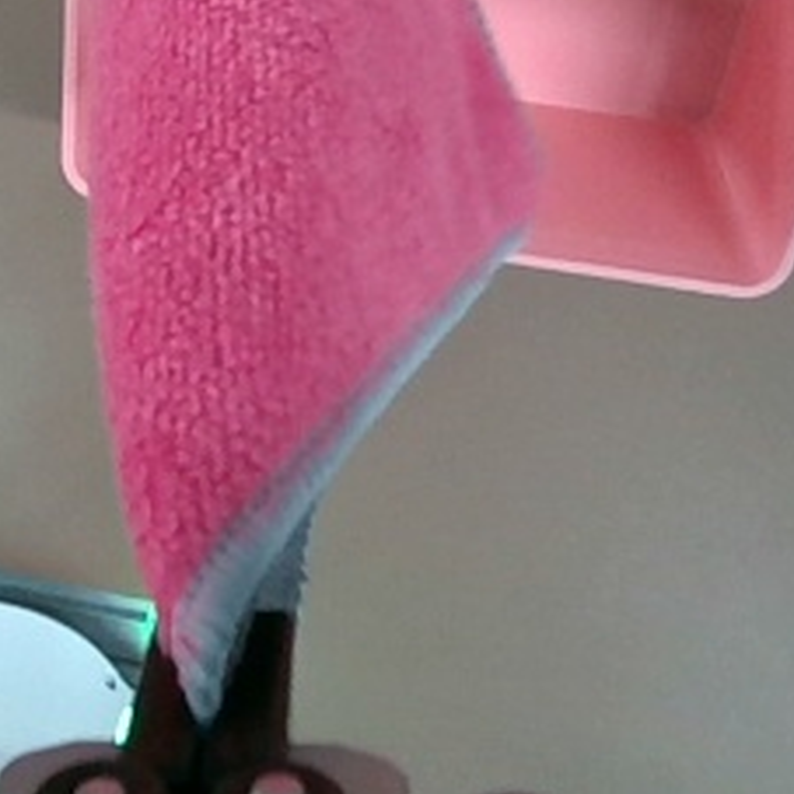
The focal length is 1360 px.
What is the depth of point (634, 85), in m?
0.517
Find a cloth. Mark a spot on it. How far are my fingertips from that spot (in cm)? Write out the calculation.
Where the fingertips would meet: pixel (230, 691), depth ≈ 16.4 cm
Cloth: pixel (260, 194), depth ≈ 15.5 cm
Forward = object depth - fingertip depth = 15.5 - 16.4 = -0.9 cm
Right of the fingertips ≈ 0.4 cm
Down from the fingertips ≈ -6.0 cm
Straight-line distance = sqrt(forward^2 + right^2 + down^2) = sqrt((-0.9)^2 + 0.4^2 + (-6.0)^2) = 6.1 cm
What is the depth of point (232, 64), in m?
0.167
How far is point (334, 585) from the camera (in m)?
0.673
